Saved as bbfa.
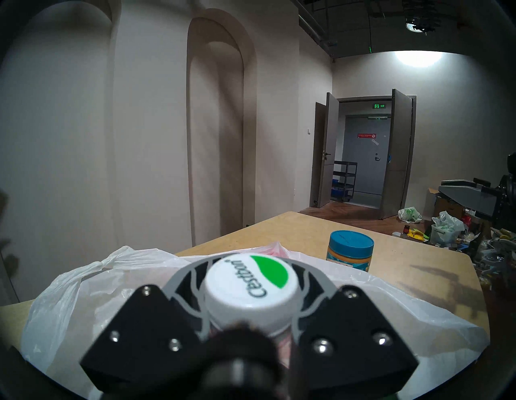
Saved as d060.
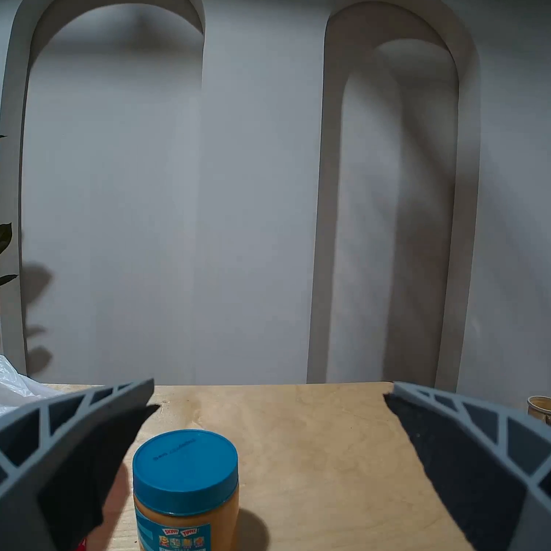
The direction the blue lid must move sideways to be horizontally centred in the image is right.
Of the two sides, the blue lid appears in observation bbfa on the right.
